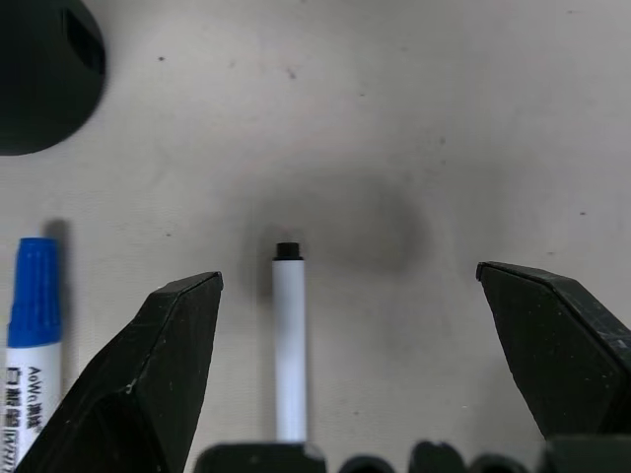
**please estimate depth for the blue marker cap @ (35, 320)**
approx. 11.3 centimeters

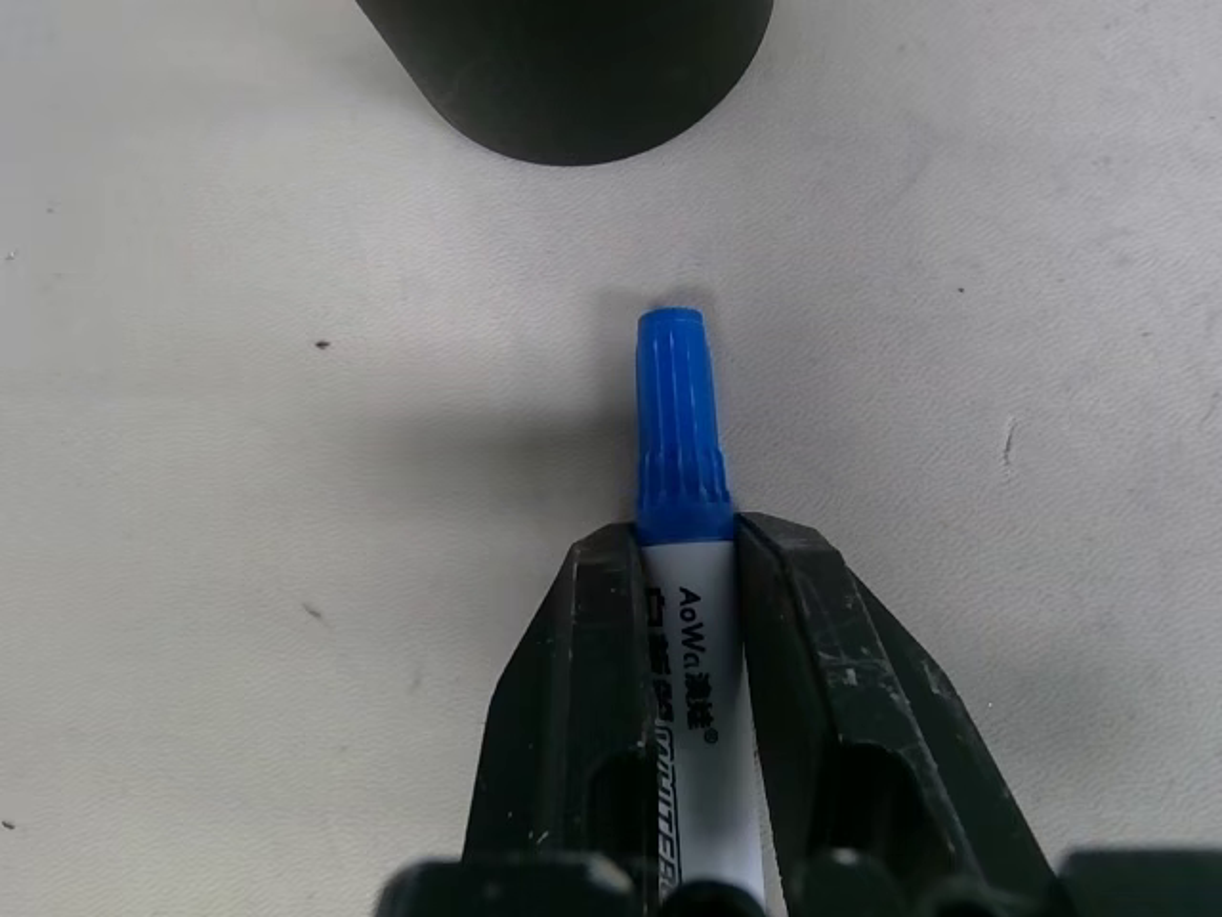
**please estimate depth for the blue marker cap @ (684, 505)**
approx. 9.6 centimeters

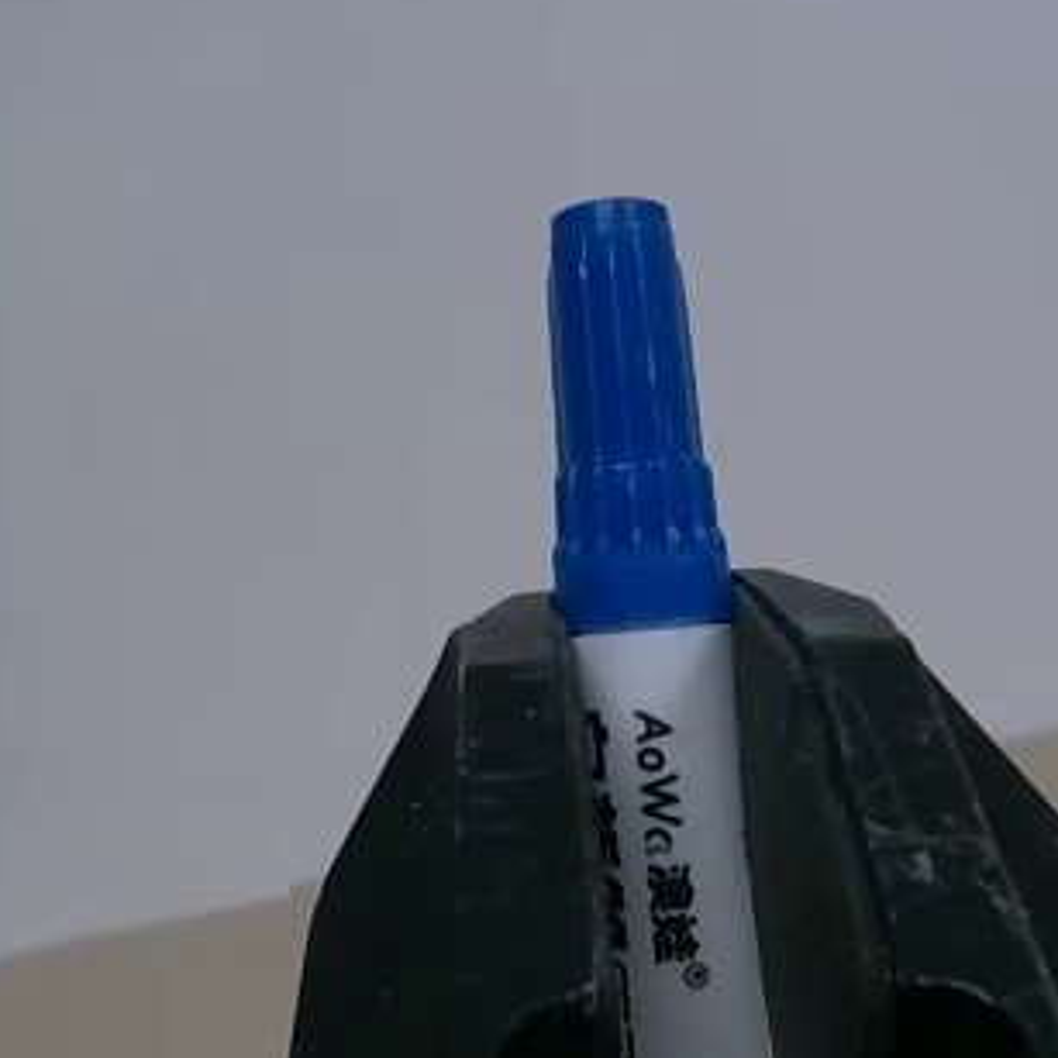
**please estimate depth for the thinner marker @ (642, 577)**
approx. 9.5 centimeters

